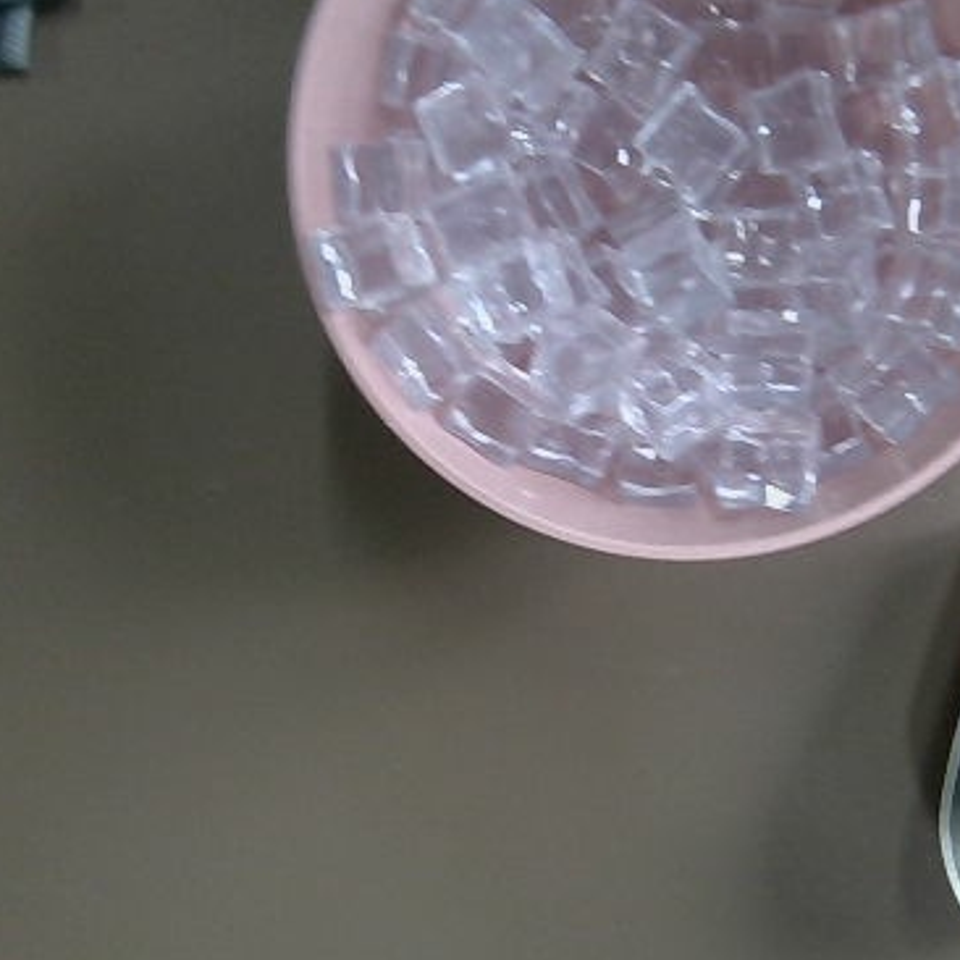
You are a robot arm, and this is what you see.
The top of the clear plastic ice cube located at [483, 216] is 2 in above the table.
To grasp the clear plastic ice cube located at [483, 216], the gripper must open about 1 in.
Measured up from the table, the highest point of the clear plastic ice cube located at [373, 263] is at 4 in.
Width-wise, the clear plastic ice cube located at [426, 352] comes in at 1 in.
